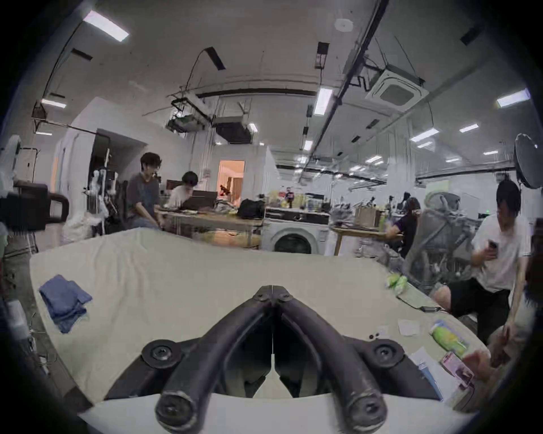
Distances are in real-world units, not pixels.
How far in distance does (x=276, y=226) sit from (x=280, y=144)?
7.140 meters

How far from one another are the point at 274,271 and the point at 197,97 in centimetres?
491.9

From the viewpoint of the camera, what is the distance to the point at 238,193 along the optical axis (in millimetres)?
6497

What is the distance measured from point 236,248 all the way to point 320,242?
75.0cm

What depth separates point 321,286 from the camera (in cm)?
65.2

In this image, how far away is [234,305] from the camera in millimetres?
471

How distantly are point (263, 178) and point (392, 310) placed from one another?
631.3cm

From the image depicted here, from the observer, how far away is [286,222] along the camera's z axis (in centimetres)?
140.2

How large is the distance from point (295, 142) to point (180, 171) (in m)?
5.562

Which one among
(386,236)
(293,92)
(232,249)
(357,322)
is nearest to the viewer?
(357,322)

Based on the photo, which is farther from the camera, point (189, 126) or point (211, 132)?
point (211, 132)

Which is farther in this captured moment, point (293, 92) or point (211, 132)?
point (211, 132)

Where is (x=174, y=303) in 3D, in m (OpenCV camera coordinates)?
(-0.311, 0.277, 0.405)

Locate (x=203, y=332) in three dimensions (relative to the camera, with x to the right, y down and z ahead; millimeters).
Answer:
(-177, 301, 324)

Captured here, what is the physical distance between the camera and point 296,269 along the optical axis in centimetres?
83.5

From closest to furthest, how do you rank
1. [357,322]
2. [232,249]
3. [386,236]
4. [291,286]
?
1. [357,322]
2. [291,286]
3. [232,249]
4. [386,236]

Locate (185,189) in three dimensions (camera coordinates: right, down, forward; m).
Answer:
(-1.116, -0.368, 1.895)

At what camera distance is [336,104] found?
3315 mm

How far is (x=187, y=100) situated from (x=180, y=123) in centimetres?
141.3

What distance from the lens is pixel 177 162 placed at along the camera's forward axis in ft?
16.798

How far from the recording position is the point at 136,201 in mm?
1313

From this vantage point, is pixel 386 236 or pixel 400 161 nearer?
pixel 386 236

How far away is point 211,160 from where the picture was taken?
6190mm
